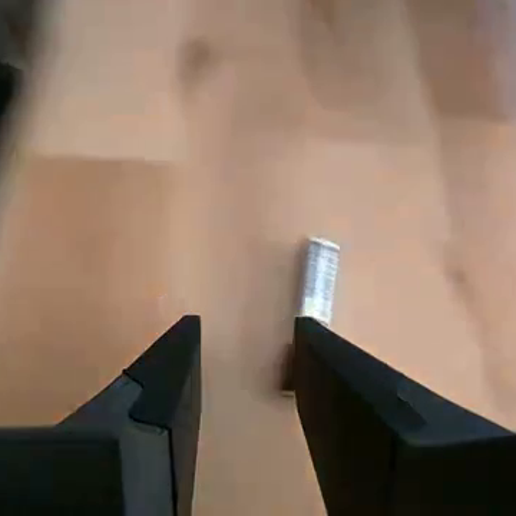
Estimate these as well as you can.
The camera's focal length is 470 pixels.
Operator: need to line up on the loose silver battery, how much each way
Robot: 1.9 cm right, 0.4 cm up
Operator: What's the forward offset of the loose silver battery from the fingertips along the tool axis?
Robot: about 2.4 cm
